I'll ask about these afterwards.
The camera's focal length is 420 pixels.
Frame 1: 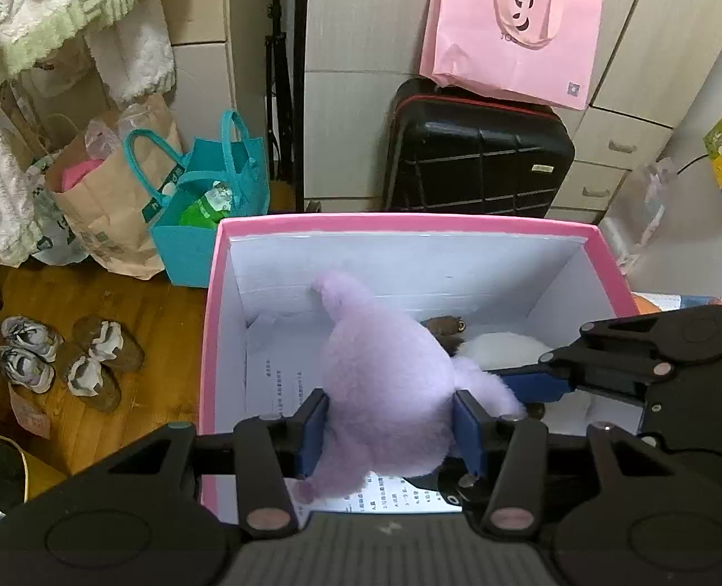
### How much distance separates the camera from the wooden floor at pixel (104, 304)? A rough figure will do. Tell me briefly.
Somewhere near 99 centimetres.

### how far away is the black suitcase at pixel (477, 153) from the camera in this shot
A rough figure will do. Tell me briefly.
About 69 centimetres from the camera.

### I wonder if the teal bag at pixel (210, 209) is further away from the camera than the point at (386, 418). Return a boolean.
True

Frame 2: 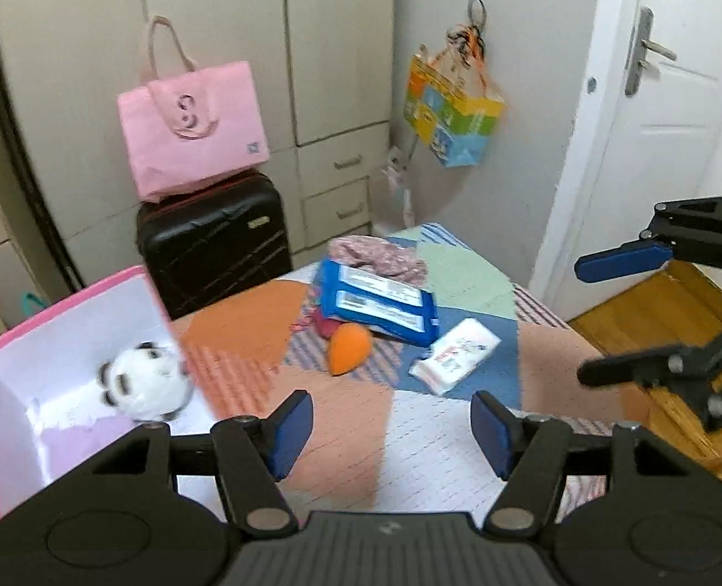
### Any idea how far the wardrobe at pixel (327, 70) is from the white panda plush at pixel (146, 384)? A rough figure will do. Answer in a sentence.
I'd say 100 centimetres.

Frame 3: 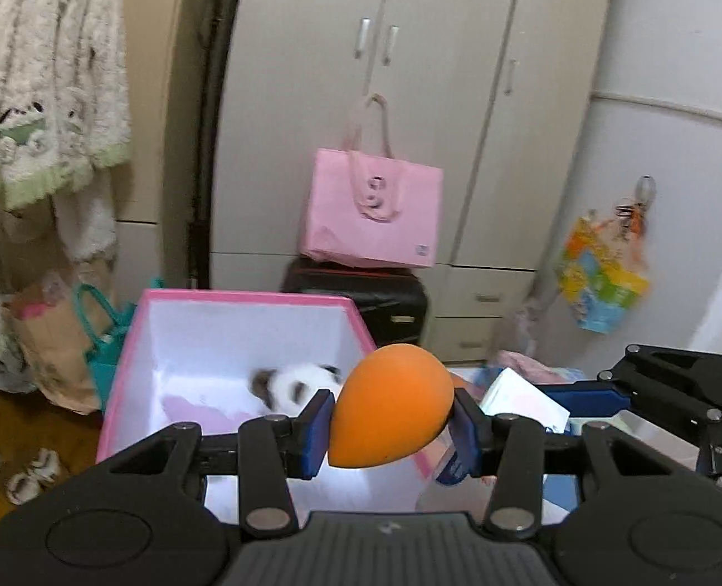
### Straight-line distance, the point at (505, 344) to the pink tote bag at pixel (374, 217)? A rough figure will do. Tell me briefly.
Approximately 70 centimetres.

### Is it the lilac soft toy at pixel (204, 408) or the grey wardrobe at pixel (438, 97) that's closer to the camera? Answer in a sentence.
The nearer one is the lilac soft toy.

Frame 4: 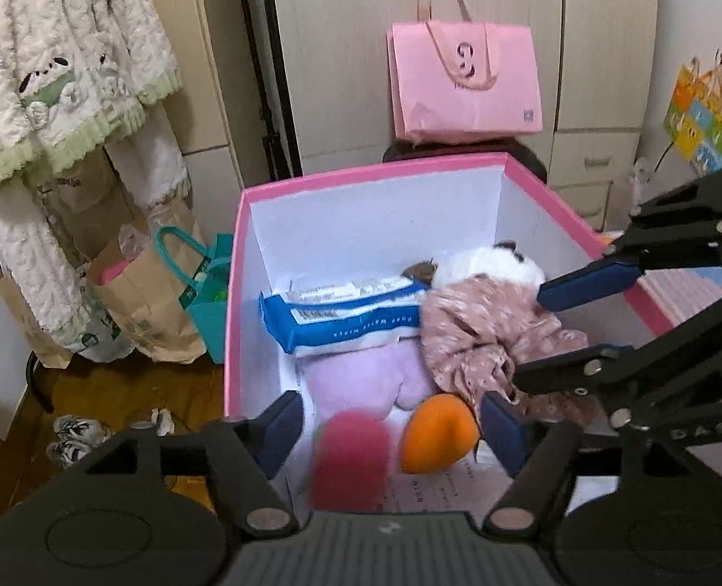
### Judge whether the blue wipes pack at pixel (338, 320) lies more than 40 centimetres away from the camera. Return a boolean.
False

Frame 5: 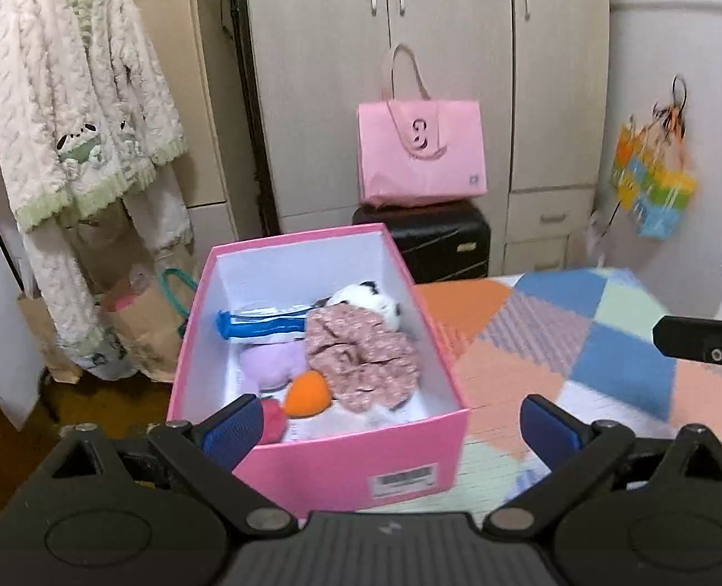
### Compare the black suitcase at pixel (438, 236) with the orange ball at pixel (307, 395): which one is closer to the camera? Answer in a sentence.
The orange ball sits closer.

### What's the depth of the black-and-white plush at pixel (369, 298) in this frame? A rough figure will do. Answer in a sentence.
The depth is 42 centimetres.

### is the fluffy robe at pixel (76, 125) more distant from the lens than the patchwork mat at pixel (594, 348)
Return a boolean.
True

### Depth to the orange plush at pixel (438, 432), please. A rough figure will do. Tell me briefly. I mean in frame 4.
Estimated at 21 centimetres.

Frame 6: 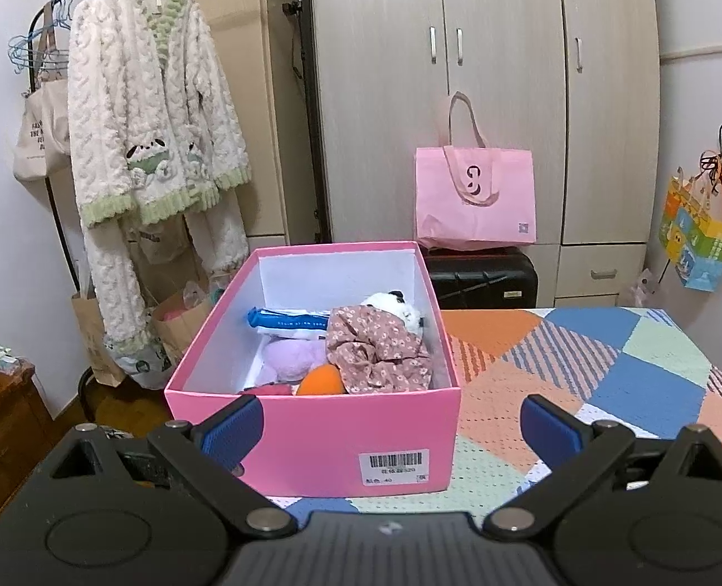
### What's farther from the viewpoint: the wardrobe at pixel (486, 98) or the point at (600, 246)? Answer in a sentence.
It's the point at (600, 246).

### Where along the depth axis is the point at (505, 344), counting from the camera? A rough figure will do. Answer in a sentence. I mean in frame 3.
It's about 135 centimetres away.

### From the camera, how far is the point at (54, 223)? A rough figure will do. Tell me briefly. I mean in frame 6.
Close to 115 centimetres.

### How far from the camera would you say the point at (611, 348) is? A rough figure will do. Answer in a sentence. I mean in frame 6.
Its depth is about 44 centimetres.

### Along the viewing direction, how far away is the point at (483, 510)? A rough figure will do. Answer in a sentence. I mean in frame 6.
The point at (483, 510) sits about 27 centimetres away.

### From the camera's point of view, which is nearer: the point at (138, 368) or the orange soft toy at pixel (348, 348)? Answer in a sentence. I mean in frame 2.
Pretty sure it's the point at (138, 368).

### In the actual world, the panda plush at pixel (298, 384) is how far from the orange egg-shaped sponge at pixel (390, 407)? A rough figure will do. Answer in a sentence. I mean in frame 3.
I'd say 23 centimetres.

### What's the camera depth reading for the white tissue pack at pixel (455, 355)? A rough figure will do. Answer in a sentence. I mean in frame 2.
Its depth is about 38 centimetres.

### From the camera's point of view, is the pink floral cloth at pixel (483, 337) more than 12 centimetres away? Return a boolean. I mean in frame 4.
True

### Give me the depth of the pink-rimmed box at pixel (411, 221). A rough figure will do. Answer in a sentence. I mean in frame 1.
I'd say 19 centimetres.

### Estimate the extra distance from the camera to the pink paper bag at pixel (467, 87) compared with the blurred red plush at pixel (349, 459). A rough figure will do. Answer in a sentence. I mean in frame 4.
It's 55 centimetres deeper.

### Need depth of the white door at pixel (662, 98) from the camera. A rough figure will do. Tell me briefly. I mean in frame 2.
Roughly 77 centimetres.

